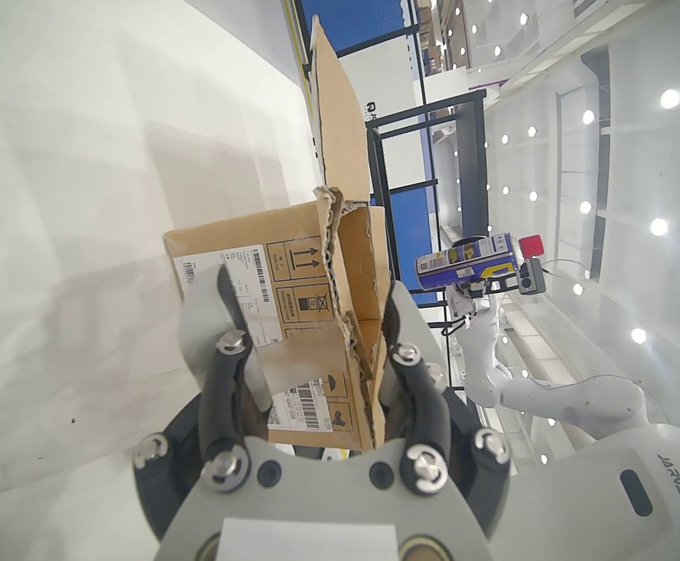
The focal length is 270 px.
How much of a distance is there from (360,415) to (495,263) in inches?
13.07

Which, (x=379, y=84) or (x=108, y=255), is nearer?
(x=108, y=255)

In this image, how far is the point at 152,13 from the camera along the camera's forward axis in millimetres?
235

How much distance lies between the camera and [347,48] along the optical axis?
8.386 ft

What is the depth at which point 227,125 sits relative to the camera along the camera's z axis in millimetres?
342

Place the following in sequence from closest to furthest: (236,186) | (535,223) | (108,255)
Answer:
(108,255) < (236,186) < (535,223)

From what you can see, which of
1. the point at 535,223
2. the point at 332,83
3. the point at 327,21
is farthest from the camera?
the point at 535,223

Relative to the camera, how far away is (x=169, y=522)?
0.056 meters

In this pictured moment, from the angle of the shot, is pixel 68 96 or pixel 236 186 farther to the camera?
pixel 236 186

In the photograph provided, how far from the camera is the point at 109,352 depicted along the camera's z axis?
17.5 centimetres

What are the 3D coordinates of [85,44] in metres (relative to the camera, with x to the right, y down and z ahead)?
(-0.194, -0.182, 0.172)

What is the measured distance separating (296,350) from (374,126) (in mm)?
855

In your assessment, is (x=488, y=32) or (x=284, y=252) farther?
(x=488, y=32)

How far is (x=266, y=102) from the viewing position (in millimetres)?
463

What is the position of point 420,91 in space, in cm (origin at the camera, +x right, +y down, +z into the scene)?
(79.0, -184.5, 258.2)

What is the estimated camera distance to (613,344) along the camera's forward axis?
4071 mm

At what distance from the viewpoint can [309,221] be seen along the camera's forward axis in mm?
197

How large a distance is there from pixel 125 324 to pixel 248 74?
426 millimetres

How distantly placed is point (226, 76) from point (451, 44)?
6.312 m

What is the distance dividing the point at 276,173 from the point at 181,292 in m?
0.313

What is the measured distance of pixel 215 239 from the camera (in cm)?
22.1

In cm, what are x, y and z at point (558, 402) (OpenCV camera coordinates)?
(51.7, 28.8, 60.8)

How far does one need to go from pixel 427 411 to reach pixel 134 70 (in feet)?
1.108
